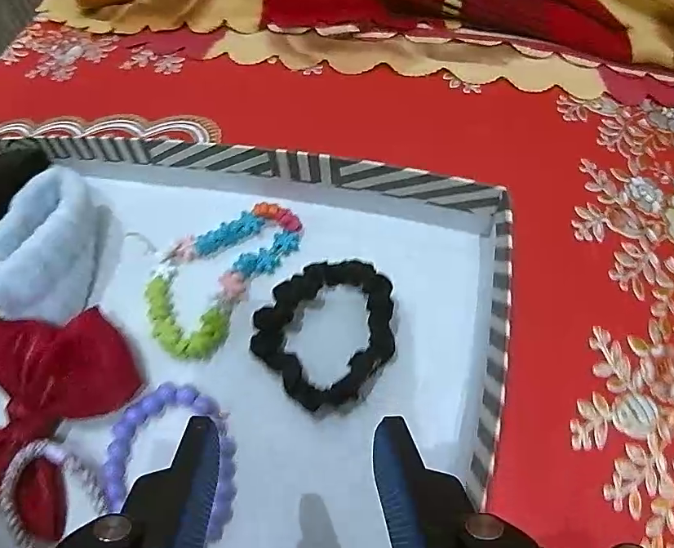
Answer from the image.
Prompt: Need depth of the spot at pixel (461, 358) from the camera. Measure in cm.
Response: From the viewpoint of this photo, the spot at pixel (461, 358) is 21.2 cm away.

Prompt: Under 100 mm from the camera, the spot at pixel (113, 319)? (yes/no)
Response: no

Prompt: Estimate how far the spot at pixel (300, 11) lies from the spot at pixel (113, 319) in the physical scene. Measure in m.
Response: The direct distance between the spot at pixel (113, 319) and the spot at pixel (300, 11) works out to 0.252 m.

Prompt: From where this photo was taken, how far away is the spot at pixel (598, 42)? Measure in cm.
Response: Seen from the camera, the spot at pixel (598, 42) lies at a depth of 30.7 cm.

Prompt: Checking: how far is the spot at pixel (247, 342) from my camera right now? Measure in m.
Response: Seen from the camera, the spot at pixel (247, 342) lies at a depth of 0.221 m.

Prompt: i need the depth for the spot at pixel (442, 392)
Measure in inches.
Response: The spot at pixel (442, 392) appears at a camera distance of 8.1 in.

